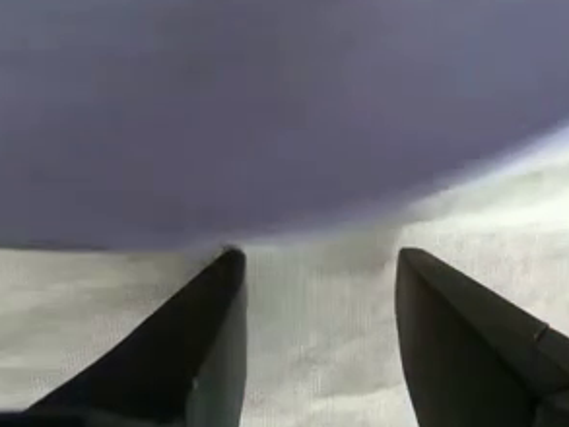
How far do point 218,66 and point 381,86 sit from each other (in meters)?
0.024

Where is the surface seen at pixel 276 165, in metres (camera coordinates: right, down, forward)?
(-0.001, -0.007, 0.089)

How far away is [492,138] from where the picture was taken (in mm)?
90

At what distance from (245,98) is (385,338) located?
0.191ft

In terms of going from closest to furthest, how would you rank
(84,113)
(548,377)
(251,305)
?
1. (548,377)
2. (84,113)
3. (251,305)

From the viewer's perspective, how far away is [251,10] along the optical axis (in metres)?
0.094

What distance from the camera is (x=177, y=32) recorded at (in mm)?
92

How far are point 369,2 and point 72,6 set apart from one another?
4.5 centimetres

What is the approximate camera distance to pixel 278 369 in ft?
0.387

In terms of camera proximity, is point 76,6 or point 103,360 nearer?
point 103,360

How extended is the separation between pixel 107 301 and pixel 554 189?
0.089 meters

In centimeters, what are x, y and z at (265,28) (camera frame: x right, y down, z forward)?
(-0.3, -2.8, 9.4)

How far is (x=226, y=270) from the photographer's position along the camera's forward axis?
0.095 metres

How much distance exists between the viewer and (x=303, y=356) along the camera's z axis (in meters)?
0.119

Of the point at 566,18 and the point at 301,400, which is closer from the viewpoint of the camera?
the point at 566,18

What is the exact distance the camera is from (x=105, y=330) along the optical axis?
111 mm

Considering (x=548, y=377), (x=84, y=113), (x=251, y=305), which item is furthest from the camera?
(x=251, y=305)

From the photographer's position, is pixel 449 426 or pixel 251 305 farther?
pixel 251 305

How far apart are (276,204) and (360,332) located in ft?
0.148

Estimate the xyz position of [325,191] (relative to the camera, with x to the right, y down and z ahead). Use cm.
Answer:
(0.6, -0.3, 8.8)

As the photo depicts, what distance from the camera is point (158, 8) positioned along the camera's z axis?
92mm

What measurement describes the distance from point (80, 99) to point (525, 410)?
0.068 meters

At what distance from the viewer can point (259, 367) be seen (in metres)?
0.117
